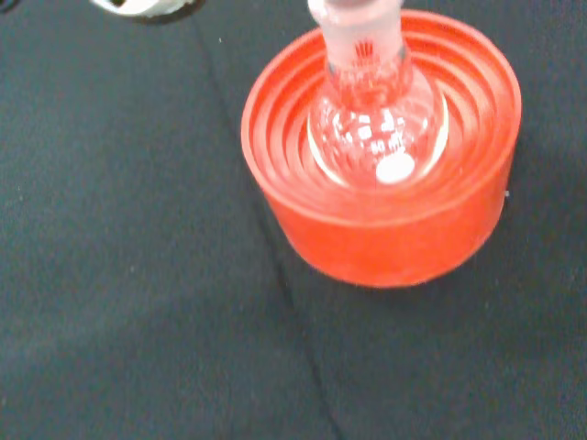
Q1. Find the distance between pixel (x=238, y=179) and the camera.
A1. 9.9 in

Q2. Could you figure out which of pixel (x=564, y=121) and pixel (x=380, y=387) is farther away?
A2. pixel (x=564, y=121)

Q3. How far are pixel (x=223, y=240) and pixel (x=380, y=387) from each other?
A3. 3.5 in

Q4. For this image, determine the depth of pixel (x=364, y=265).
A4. 7.8 in

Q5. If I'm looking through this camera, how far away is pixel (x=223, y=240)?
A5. 9.4 in

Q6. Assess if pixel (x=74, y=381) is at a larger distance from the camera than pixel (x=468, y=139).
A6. yes

